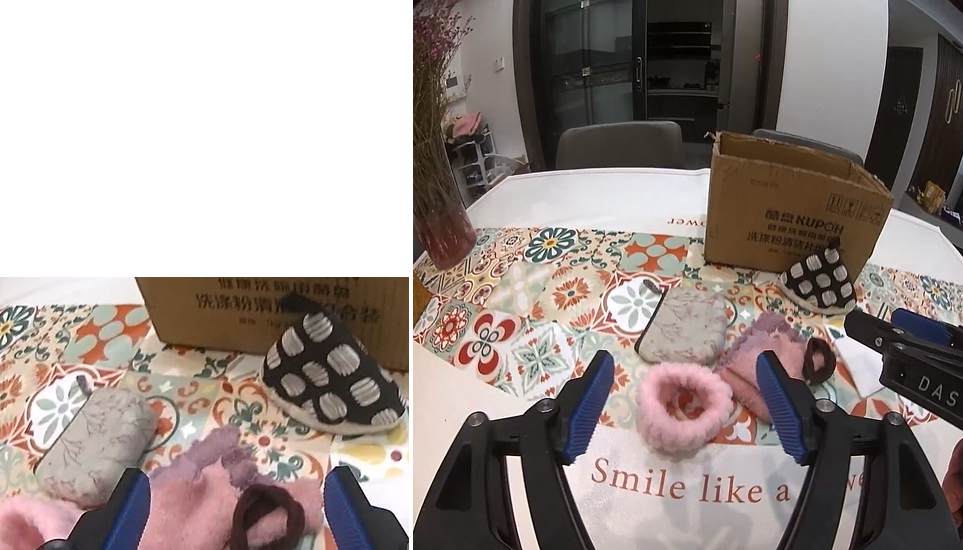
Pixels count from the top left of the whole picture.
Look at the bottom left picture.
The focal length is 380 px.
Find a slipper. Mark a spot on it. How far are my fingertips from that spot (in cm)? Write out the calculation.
Where the fingertips would meet: pixel (238, 479), depth: about 12.9 cm
Slipper: pixel (331, 383), depth: about 22.4 cm
Forward = object depth - fingertip depth = 22.4 - 12.9 = 9.5 cm
Right of the fingertips: about 5.7 cm
Down from the fingertips: about -3.2 cm
Total distance = sqrt(forward^2 + right^2 + down^2) = sqrt(9.5^2 + 5.7^2 + (-3.2)^2) = 11.5 cm
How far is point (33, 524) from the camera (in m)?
0.190
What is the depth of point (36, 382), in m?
0.342
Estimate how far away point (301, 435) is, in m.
0.255
